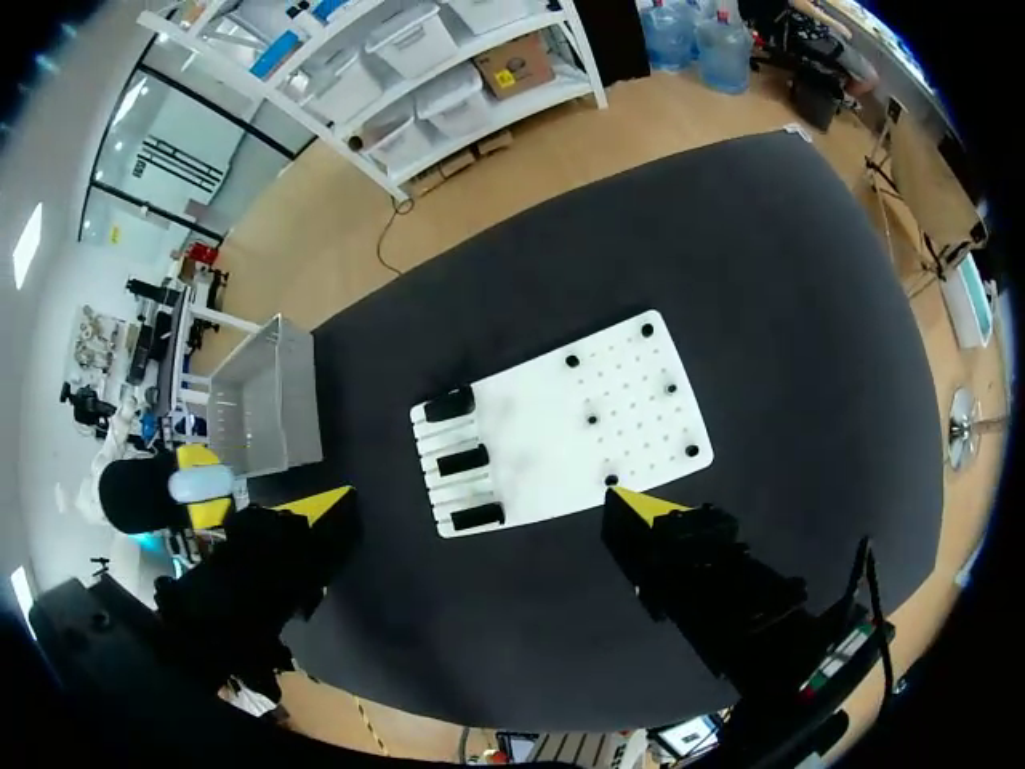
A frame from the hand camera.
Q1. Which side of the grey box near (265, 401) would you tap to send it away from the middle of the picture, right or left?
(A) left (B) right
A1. (B)

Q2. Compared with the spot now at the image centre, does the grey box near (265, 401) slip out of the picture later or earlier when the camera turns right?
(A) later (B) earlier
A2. (B)

